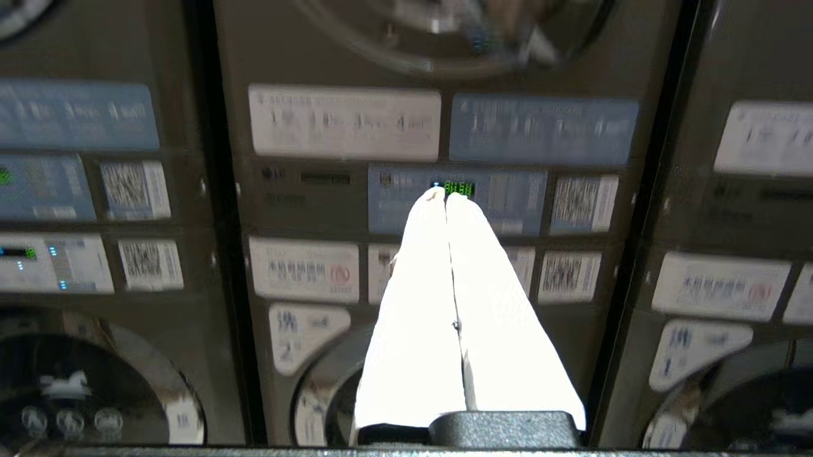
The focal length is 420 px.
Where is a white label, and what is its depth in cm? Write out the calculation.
Position in the image: (331, 122)
Endpoints: (251, 119), (439, 126)
Apparent span = √((439 - 251)² + (126 - 119)²) = 188 px
Actual span ≈ 28.0 cm
Depth = focal length × actual span / apparent span = 420 × 28.0 / 188 = 62.6 cm
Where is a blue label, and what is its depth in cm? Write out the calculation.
Position in the image: (512, 129)
Endpoints: (451, 127), (632, 133)
Apparent span = √((632 - 451)² + (133 - 127)²) = 181 px
Actual span ≈ 28.0 cm
Depth = focal length × actual span / apparent span = 420 × 28.0 / 181 = 65.0 cm
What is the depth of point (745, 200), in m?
0.65
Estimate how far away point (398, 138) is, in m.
0.63
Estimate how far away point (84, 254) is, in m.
0.71
